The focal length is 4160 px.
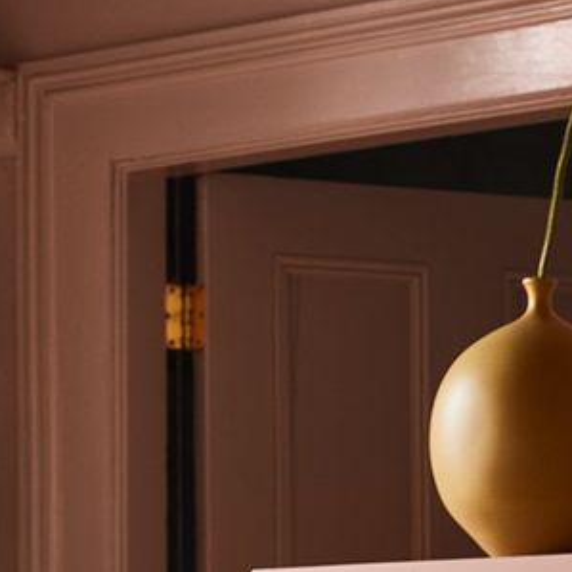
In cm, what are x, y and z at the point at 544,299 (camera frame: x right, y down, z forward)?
(24, 1, 393)

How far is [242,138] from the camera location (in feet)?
19.3

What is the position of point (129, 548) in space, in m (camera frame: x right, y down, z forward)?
(-0.23, 0.38, 6.00)

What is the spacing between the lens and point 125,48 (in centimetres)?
603

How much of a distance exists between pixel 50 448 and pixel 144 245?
33 cm

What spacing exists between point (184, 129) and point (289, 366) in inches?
19.2

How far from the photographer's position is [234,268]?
622 cm

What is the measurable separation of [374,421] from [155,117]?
2.14 ft

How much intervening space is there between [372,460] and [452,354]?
24 cm

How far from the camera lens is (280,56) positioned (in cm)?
582

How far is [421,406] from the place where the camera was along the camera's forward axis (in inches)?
252

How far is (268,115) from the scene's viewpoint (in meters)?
5.84

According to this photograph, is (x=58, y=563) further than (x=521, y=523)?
Yes

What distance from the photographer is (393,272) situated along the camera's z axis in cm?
642

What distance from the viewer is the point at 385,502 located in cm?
635

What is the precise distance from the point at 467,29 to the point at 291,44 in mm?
346

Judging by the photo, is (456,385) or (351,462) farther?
(351,462)

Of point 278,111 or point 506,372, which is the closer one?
point 506,372

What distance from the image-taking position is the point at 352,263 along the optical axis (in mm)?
6379

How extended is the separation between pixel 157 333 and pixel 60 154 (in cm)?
30

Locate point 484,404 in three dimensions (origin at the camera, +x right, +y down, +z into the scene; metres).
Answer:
(0.18, 0.11, 3.83)
